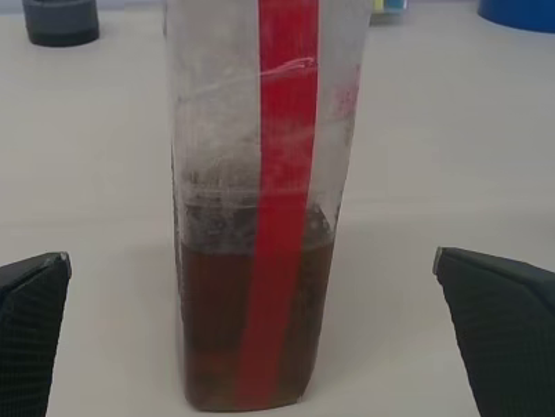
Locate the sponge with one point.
Not in this picture
How much distance separates the camera from the reddish-brown drink at (221,329)? Give it in m.
0.152 m
